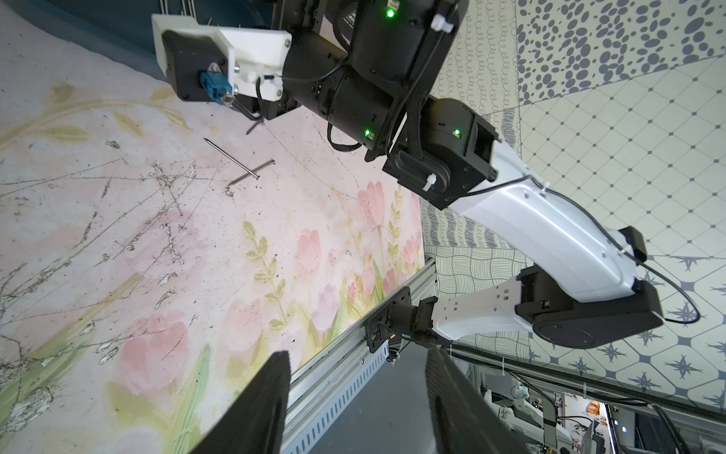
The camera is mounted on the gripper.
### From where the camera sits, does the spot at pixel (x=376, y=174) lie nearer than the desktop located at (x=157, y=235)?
No

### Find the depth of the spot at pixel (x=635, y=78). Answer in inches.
I'd estimate 20.6 in.

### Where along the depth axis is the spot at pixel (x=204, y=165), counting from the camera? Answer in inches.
Somewhere near 11.7 in.

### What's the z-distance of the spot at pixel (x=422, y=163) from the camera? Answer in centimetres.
Close to 21.1 cm.

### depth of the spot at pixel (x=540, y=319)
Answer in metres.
Close to 0.312 m.

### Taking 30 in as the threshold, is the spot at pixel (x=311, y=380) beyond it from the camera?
No

